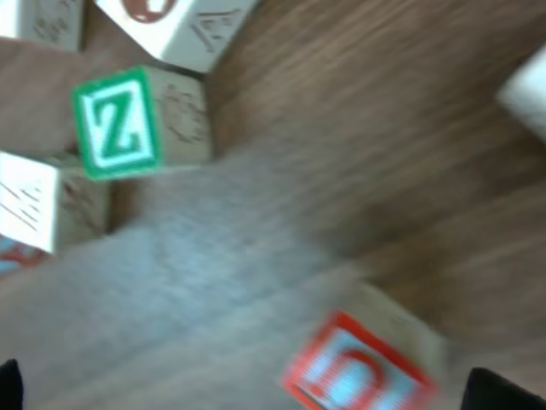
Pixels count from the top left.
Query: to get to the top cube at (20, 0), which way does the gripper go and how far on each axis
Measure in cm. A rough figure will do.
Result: Estimate: 8 cm to the left, 7 cm up and 10 cm forward.
